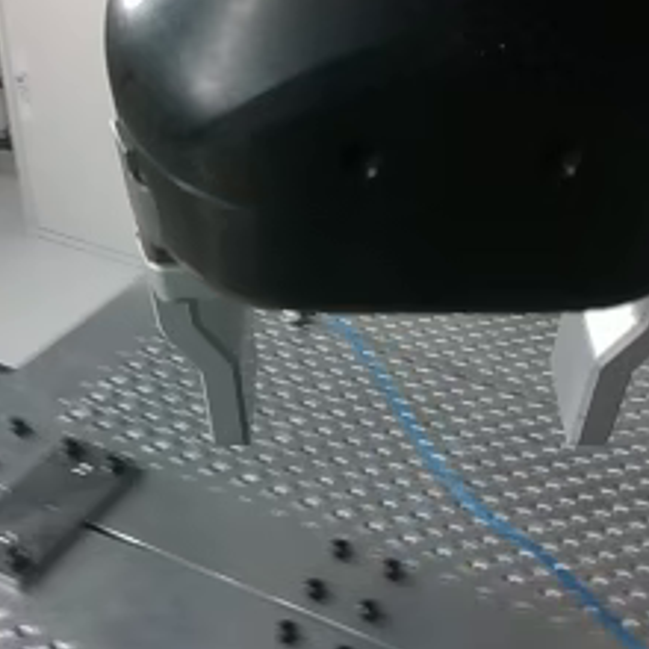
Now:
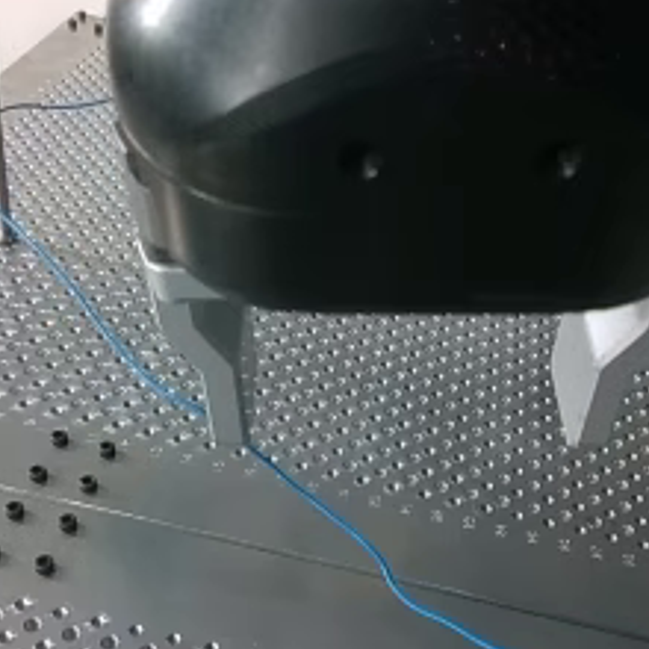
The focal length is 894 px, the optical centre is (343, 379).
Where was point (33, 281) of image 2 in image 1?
[325, 366]
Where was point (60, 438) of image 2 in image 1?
[342, 547]
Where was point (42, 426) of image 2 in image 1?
[323, 530]
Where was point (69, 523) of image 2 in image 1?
out of view
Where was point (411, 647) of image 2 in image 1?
out of view
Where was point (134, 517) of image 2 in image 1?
out of view
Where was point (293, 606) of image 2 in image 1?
out of view
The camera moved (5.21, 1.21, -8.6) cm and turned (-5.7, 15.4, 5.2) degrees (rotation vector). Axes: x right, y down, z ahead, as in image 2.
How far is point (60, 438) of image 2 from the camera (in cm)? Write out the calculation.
Match in image 1: (342, 547)
Lens distortion: small
Without the rotation = (342, 547) rotated by (5.7, -15.4, -5.2) degrees = (109, 471)
Disparity in x = 109 - 60 = 49 px
Pixels from centre = 109 - 343 = -234 px
Depth = (focal length * move right - pixels from centre * move ahead) / disparity = (894 * 5.21 - (-234) * (-8.6)) / 49 = (4657.74 - 2012.4) / 49 = 2645.34 / 49 = 54.0 cm
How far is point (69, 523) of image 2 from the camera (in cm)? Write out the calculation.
Match in image 1: out of view, so can't triangulate
Estimated depth ~ 50.4 cm
